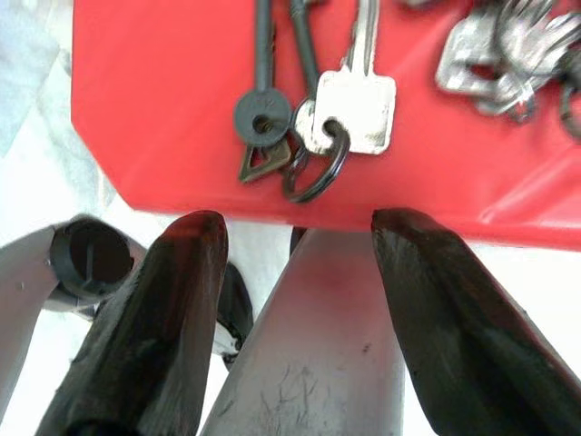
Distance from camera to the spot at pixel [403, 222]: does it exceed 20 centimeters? No.
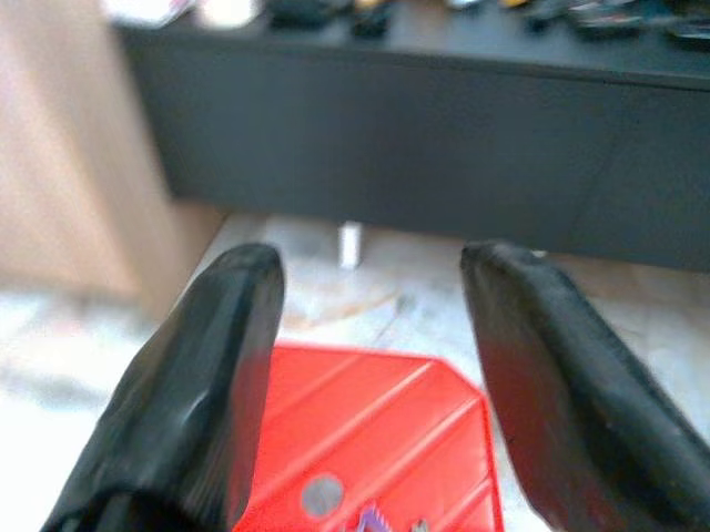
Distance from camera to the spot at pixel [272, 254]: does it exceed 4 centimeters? Yes.
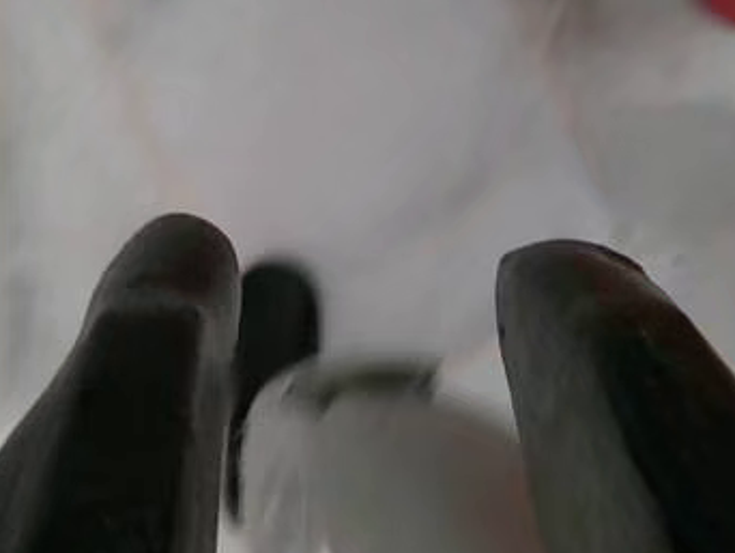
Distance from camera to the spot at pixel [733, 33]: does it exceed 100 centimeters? No.
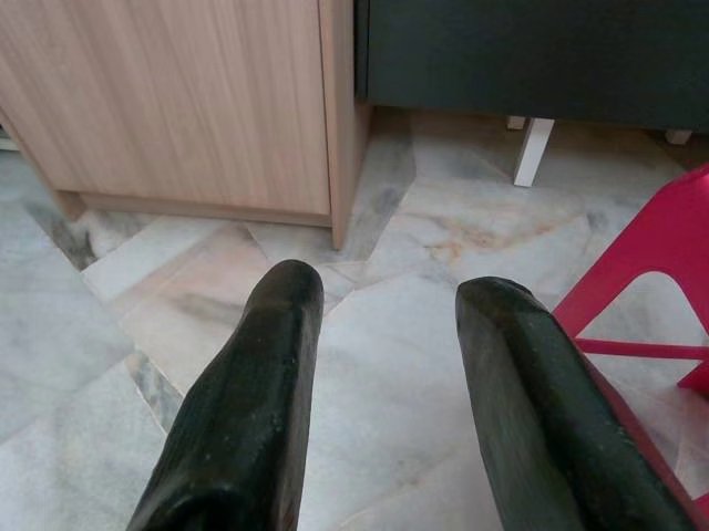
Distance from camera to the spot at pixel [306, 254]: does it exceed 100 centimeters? No.
